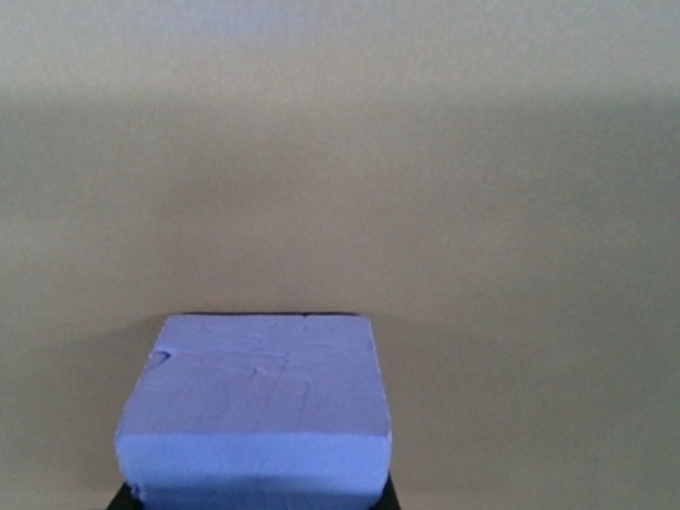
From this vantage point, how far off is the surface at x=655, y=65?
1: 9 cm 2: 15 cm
2: 15 cm
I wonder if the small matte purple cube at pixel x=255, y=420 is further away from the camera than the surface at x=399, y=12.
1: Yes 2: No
2: No
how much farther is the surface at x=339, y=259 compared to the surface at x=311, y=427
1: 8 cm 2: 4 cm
2: 4 cm
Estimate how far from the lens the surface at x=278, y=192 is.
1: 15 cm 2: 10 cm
1: 15 cm
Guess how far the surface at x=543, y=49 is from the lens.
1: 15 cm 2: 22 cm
1: 15 cm
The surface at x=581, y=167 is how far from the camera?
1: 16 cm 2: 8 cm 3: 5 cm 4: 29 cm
1: 16 cm
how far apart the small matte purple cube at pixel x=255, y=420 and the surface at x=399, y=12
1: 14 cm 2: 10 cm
2: 10 cm
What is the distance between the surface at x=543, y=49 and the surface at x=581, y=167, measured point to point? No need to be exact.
3 cm
